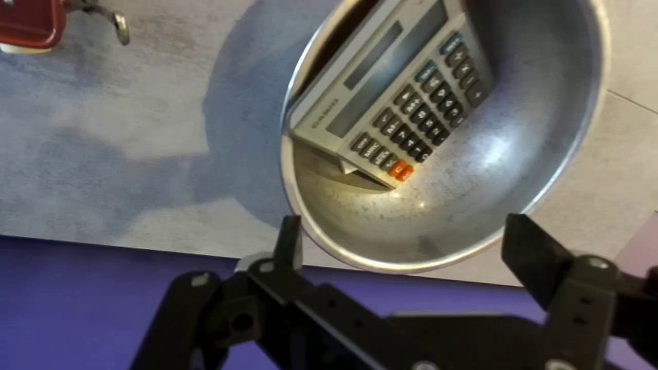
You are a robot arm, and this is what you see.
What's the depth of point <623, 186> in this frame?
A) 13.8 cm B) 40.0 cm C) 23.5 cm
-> B) 40.0 cm
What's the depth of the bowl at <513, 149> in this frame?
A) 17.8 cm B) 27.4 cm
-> B) 27.4 cm
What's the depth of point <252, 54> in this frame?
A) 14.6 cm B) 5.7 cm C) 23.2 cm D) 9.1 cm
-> C) 23.2 cm
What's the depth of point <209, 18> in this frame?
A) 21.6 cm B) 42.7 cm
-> A) 21.6 cm
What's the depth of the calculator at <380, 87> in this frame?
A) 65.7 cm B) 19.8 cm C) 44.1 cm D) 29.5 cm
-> B) 19.8 cm
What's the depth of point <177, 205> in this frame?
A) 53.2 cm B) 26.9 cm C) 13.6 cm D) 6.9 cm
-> B) 26.9 cm
